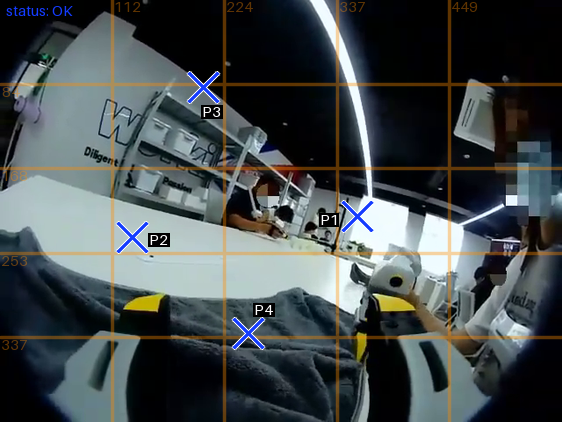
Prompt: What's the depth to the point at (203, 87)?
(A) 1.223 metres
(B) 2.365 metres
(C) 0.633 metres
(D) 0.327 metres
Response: B

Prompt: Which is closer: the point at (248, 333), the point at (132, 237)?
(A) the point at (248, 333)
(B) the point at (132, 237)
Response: A

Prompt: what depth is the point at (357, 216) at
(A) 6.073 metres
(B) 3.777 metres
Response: A

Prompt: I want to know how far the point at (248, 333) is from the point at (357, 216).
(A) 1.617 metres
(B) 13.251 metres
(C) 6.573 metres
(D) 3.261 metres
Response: C

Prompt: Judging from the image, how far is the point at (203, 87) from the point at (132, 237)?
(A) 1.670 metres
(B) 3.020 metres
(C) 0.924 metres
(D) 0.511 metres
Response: B

